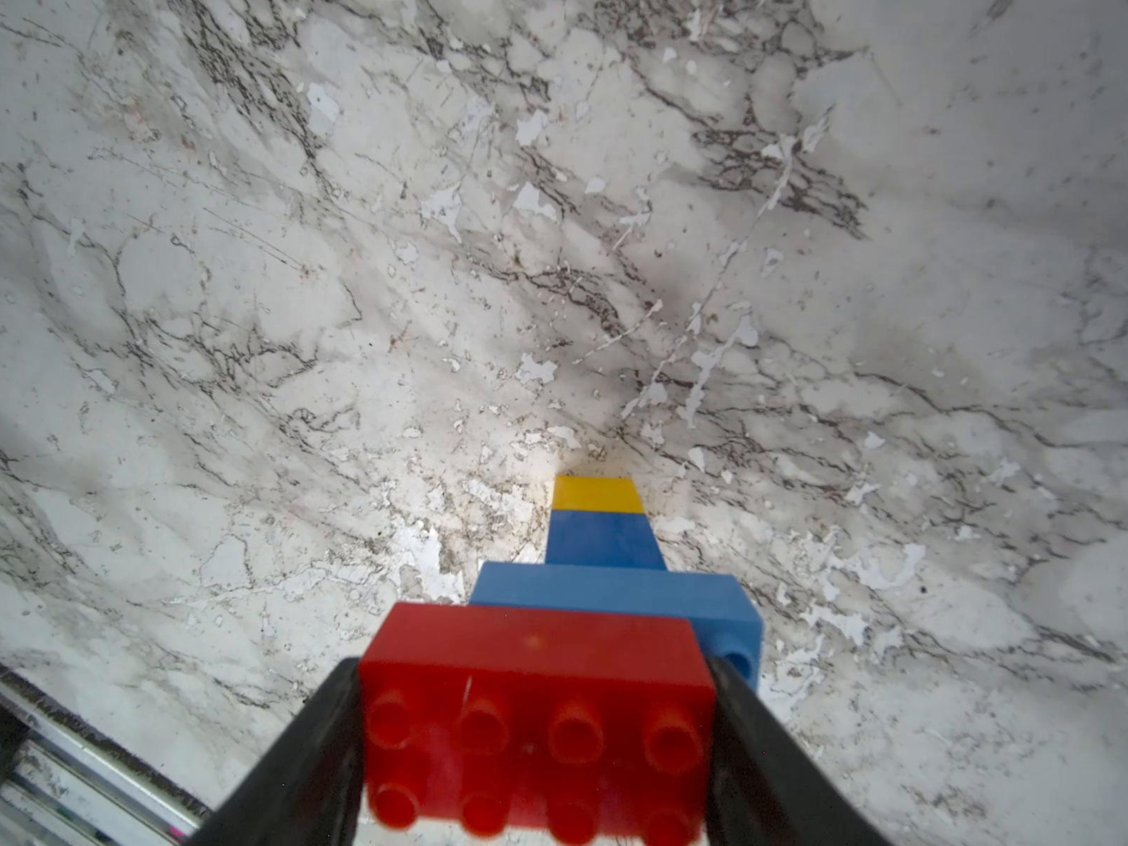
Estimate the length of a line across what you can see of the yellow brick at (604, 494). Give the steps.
Real span: about 3.1 cm
Edges: (554, 493), (638, 496)
Apparent span = sqrt((638 - 554)^2 + (496 - 493)^2) = 84 px
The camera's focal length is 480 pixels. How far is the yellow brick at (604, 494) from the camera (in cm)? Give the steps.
Distance from the camera = focal length * real span / apparent span = 480 * 3.1 / 84 = 17.7 cm
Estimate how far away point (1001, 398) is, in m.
0.174
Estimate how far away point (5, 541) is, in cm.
23.3
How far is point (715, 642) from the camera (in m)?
0.110
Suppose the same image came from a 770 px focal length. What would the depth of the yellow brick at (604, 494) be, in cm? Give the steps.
Distance from the camera = focal length * real span / apparent span = 770 * 3.1 / 84 = 28.4 cm
